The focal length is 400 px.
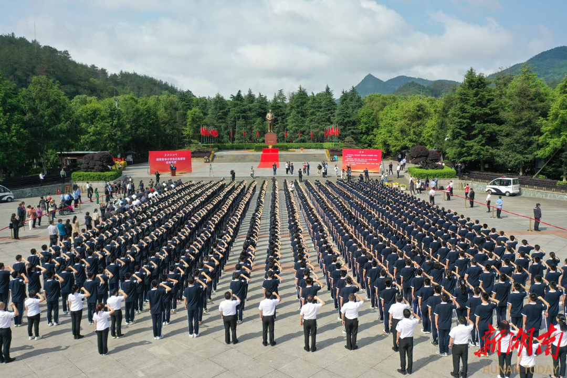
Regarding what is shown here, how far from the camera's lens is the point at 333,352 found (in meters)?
8.20

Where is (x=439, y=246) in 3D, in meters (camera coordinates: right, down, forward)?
(4.96, 1.83, 12.76)

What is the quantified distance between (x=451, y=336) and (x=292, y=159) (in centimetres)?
4996

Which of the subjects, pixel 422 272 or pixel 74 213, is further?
pixel 74 213

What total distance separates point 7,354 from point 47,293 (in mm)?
1696

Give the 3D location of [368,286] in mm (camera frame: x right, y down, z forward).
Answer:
(2274, 2595, 10664)

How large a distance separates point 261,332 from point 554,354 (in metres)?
5.73

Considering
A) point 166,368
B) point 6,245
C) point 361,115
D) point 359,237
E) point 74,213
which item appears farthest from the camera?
point 361,115

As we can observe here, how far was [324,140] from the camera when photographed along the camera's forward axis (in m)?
77.5

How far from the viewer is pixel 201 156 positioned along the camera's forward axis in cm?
5925

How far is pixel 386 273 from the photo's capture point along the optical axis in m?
9.09

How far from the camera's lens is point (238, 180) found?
124 ft

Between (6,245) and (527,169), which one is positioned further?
(527,169)

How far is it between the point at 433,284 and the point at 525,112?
34183 millimetres

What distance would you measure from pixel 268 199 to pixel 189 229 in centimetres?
1532

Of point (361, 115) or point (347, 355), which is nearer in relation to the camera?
point (347, 355)

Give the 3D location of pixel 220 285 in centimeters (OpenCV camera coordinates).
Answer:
(-197, 302, 1256)

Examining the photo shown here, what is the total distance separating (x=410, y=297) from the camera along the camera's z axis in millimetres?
9945

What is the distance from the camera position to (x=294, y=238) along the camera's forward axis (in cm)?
1354

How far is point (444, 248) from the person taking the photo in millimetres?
11758

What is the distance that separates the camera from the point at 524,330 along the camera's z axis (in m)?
8.10

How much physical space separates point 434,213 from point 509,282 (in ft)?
28.8

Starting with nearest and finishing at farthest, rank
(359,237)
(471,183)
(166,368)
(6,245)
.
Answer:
(166,368) < (359,237) < (6,245) < (471,183)
